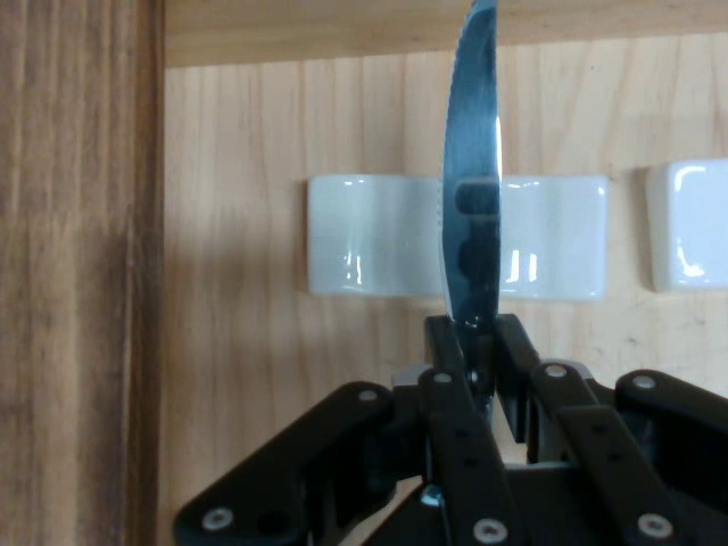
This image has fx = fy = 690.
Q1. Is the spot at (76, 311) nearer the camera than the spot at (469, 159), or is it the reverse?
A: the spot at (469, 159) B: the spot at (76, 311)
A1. B

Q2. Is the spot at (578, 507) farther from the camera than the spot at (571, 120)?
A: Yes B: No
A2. B

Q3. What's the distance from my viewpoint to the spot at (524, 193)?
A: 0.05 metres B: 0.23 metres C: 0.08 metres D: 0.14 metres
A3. B

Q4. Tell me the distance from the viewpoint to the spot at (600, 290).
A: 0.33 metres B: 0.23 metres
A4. B

